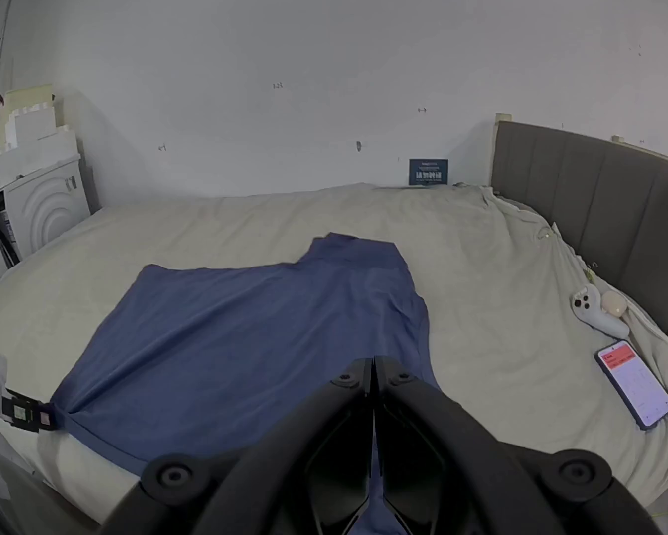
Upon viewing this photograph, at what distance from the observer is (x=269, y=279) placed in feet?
1.92

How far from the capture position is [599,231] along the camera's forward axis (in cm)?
42.1

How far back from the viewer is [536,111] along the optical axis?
92.8 cm

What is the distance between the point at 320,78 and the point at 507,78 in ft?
2.73

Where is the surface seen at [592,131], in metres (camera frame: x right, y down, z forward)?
(1.318, -0.682, 0.905)

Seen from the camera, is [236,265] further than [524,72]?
No

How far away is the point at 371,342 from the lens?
41.2 cm

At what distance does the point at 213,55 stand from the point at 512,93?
1.36m

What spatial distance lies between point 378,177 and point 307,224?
20.74 inches

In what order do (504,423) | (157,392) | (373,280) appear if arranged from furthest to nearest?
(373,280) → (157,392) → (504,423)

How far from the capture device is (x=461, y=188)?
1026 mm

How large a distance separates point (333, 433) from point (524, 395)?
35.8 cm

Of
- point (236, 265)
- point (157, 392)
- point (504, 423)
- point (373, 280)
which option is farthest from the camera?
point (236, 265)

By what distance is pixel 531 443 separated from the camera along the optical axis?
23.8cm

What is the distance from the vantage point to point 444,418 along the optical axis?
6.4 centimetres

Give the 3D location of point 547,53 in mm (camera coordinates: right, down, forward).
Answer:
(950, -973, 767)

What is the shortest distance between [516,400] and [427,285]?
27.3 cm

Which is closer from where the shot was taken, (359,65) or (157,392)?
(157,392)

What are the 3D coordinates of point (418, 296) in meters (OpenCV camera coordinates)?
(0.150, 0.053, 0.484)

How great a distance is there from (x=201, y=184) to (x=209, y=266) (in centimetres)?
81.1

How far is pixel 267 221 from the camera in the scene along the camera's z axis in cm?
88.4

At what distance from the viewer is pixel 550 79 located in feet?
2.72

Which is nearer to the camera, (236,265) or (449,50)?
(236,265)
